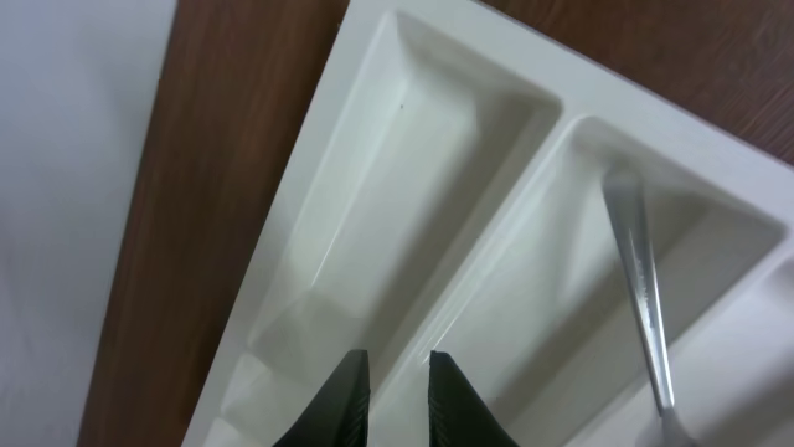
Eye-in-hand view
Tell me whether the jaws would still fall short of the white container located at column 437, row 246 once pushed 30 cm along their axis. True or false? false
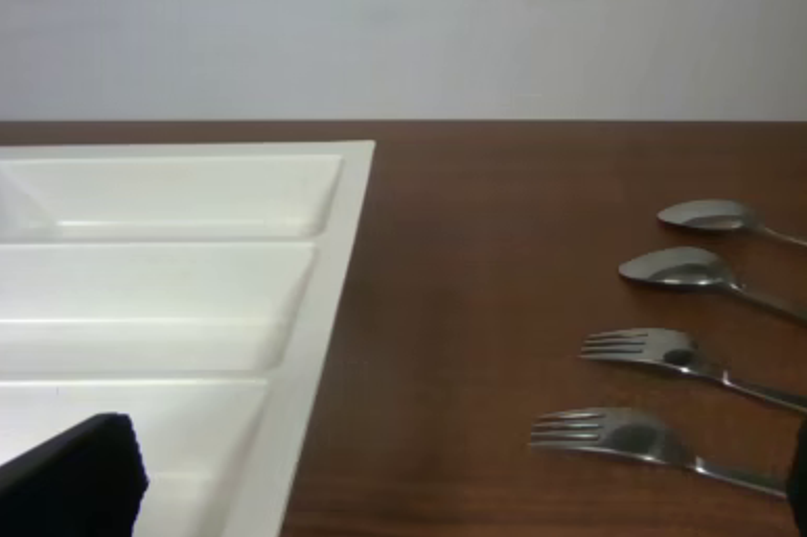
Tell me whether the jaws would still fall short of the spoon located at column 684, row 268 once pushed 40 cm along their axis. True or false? false
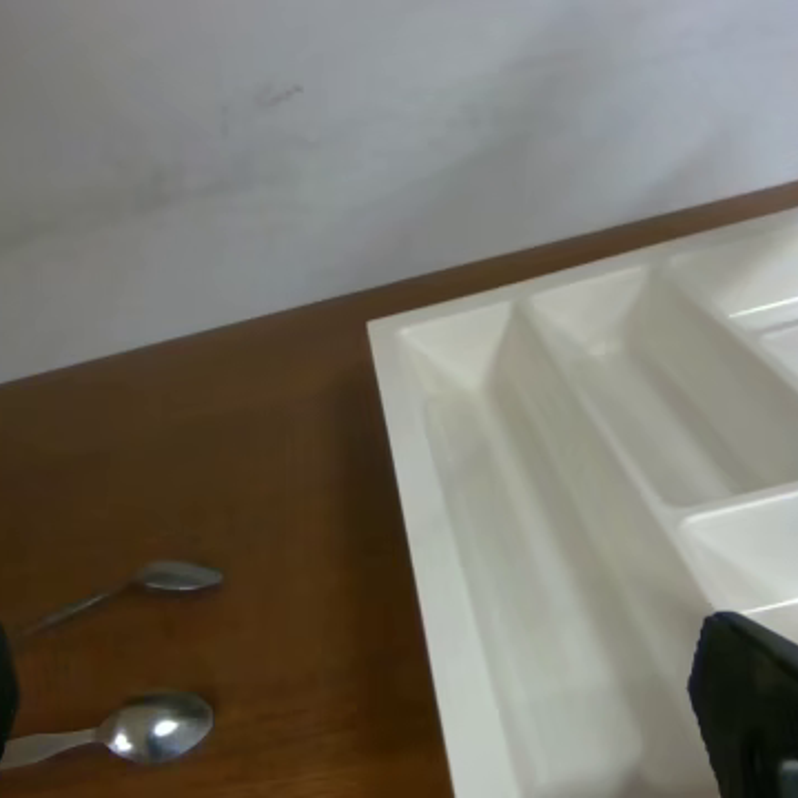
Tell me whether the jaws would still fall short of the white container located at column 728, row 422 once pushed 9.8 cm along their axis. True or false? true
